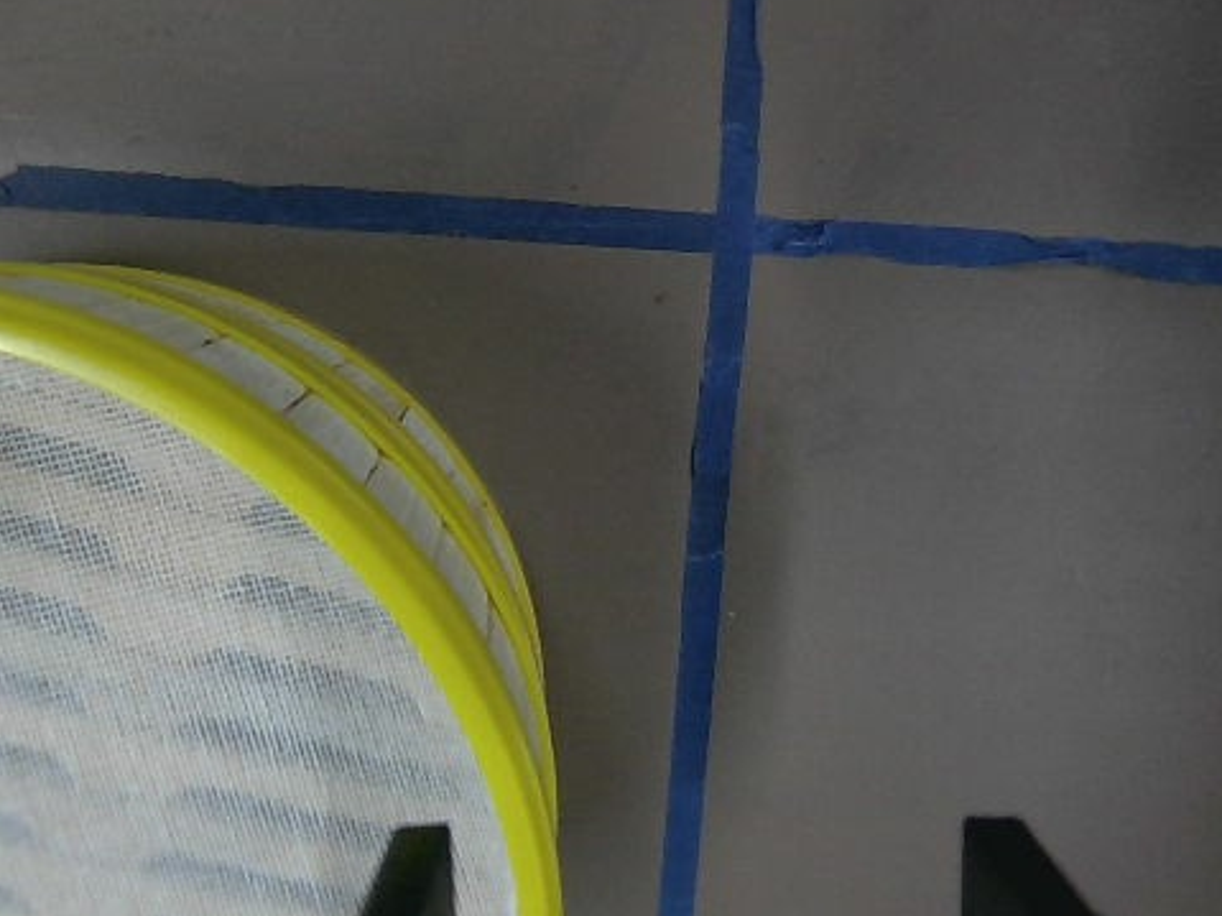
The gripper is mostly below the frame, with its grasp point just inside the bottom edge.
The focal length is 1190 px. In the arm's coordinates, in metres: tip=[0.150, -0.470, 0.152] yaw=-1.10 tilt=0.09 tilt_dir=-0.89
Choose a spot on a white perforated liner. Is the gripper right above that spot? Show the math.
White perforated liner: pixel (118, 736)
Going straight down, the gripper lands at: (609, 614)
Error right in the picture ≈ -0.098 m
Error up in the picture ≈ 0.001 m
Picture right, in the arm's axes = (cos(yaw), sin(yaw)) = (cos(-1.10), sin(-1.10)) = (0.454, -0.891)
Picture up, in the arm's axes = (-sin(yaw), cos(yaw)) = (0.891, 0.454)
Move = error right × picture right + error up × picture up = -0.098 × (0.454, -0.891) + 0.001 × (0.891, 0.454) = (-0.044, 0.088) m
New position = tip + move = (0.150, -0.470) + (-0.044, 0.088) = (0.106, -0.382) m
Length of the move = √((-0.044)² + 0.088²) = 0.098 m
Lined up (within 0.02 m)? 0.098 ≥ 0.02, so no
